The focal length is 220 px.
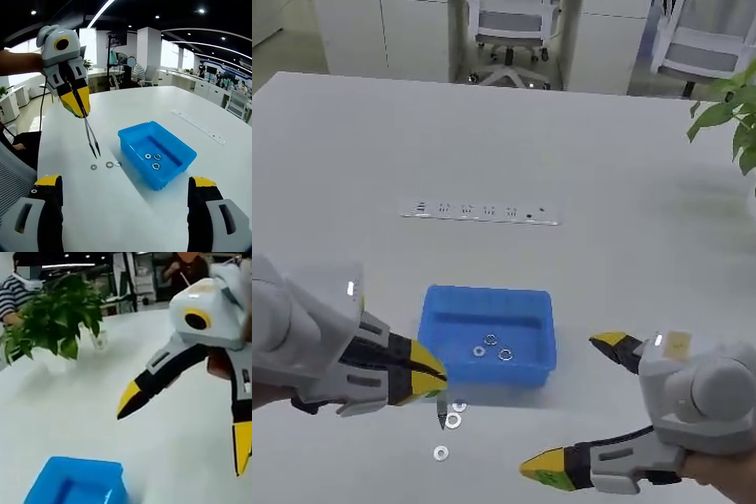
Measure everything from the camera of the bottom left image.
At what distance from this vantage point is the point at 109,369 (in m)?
0.71

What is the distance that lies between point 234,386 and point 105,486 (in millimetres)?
225

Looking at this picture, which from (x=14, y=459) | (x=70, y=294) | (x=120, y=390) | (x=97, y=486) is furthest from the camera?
(x=70, y=294)

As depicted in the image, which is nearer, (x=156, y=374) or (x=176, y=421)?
(x=156, y=374)

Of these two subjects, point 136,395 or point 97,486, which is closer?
point 136,395

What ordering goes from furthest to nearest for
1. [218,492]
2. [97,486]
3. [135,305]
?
[135,305] > [97,486] > [218,492]

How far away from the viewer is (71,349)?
682 millimetres

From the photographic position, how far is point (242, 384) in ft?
0.63

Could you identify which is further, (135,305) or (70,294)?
(135,305)

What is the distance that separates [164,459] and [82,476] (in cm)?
13.2

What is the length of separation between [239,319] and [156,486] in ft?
0.80

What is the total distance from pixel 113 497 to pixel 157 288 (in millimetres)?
6434

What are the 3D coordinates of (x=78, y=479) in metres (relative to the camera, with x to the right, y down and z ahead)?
(-0.077, 0.153, 0.304)

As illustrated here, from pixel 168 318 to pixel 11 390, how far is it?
102.8 cm

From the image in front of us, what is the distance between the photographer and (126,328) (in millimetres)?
1276

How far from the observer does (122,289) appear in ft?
6.53

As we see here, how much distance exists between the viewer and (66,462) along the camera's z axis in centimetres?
29.6

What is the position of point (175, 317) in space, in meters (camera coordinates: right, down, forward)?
(0.048, -0.063, 0.213)

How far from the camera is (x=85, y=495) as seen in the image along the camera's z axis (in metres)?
0.28

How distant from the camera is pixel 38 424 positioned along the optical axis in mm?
501

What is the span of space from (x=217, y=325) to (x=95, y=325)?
1.967 feet

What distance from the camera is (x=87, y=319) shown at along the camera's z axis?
0.68 metres

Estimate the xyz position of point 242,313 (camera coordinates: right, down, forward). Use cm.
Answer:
(11.0, -7.0, 18.7)
